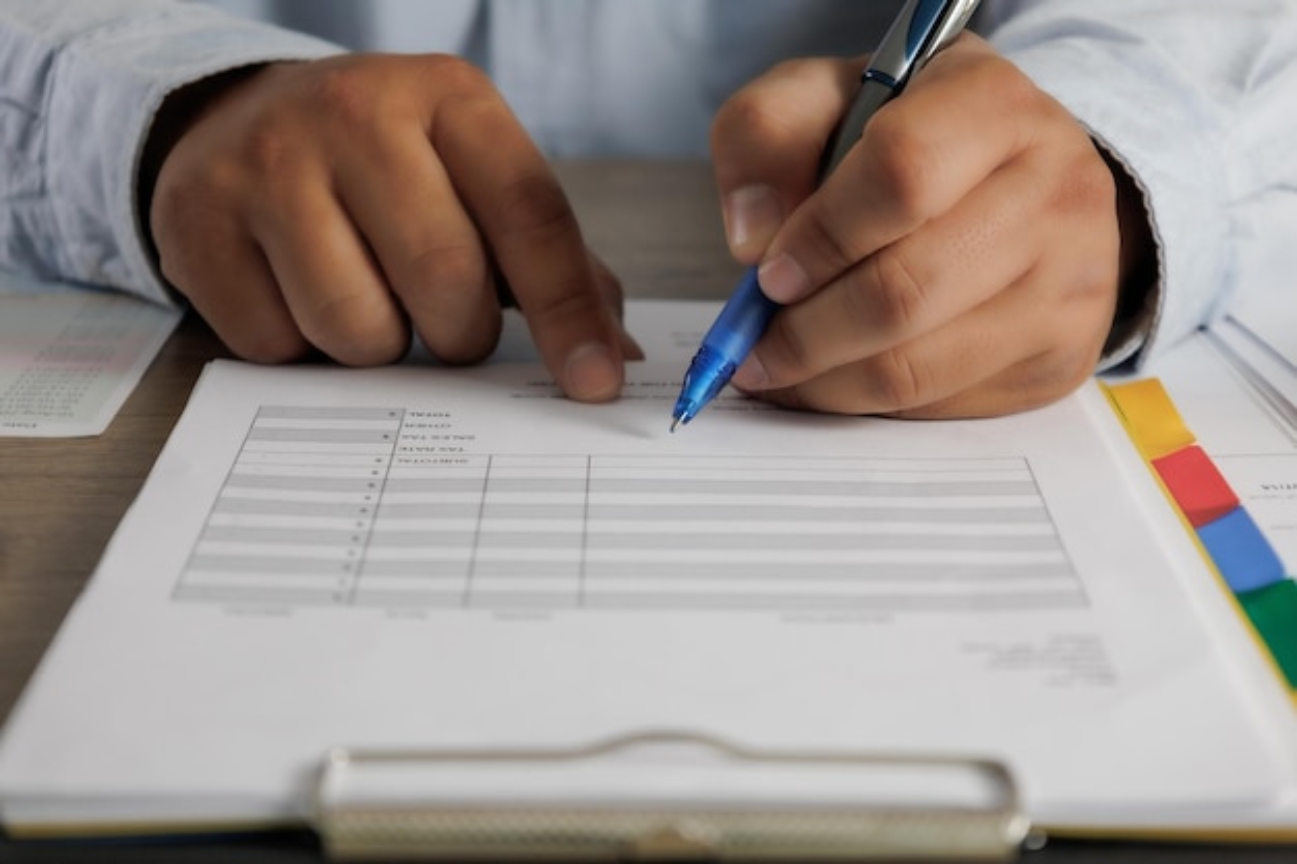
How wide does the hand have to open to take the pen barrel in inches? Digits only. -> 0.4
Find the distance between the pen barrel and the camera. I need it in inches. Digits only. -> 18.6
